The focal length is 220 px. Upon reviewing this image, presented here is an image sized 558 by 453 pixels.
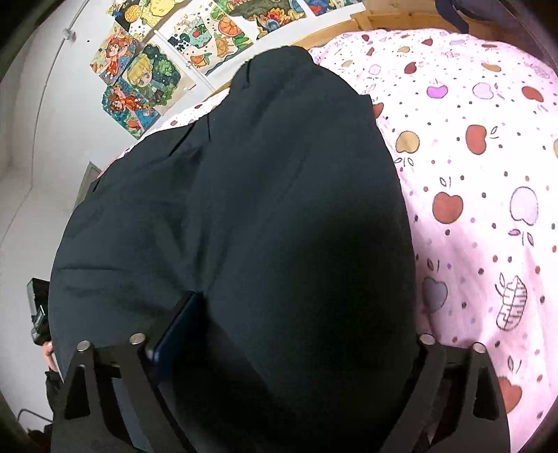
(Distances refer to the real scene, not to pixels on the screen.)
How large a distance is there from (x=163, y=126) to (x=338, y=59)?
1.235 ft

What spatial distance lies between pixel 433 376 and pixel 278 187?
0.11 metres

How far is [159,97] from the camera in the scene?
0.76 metres

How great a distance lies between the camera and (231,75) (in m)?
0.71

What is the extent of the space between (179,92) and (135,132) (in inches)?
15.03

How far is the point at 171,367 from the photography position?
67 millimetres

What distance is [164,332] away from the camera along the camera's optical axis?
0.234 ft

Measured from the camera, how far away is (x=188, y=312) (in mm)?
91

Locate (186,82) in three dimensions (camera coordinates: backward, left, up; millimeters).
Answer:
(-718, 425, 691)

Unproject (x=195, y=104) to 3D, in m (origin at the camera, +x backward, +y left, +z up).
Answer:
(-0.813, 0.399, 0.616)

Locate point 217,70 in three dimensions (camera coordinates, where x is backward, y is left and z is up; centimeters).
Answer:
(-69.0, 26.9, 70.8)

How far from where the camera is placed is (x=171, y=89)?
73.5 cm

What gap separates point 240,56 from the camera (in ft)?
2.12

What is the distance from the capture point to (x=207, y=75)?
706 millimetres

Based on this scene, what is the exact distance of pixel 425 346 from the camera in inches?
2.50
